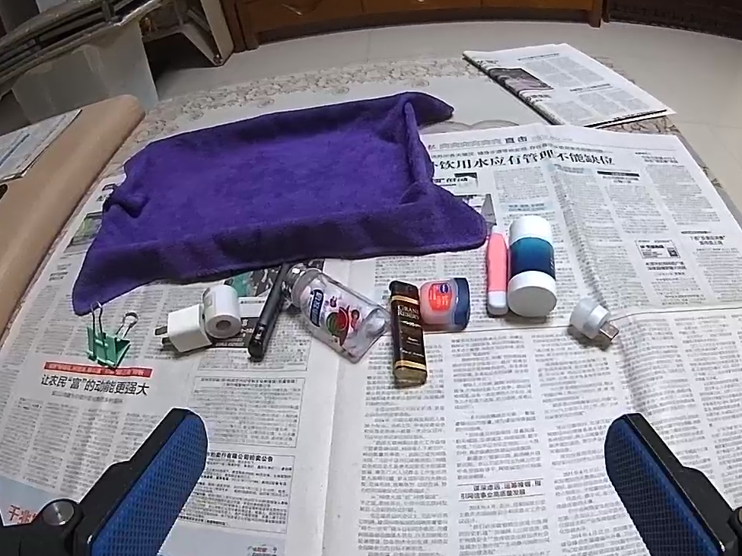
**Which side of the white charger do I nudge, left or right, so it ends up closer to the middle of the image?
(1) left
(2) right**
1

**Which direction, left or right, must x grow across the image so that the pink tube gets a larger x than the tape roll?
(1) right
(2) left**
1

**Someone meant to say 'the left one' of the pink tube and the white charger, as the camera sees them, but said 'the right one' by mistake. Which did they intend, the pink tube or the white charger?
(1) the white charger
(2) the pink tube**
1

**A person stands opposite the camera, facing it. Is 'reach left from the tape roll' the right advice for getting the green binder clip?
(1) no
(2) yes**
1

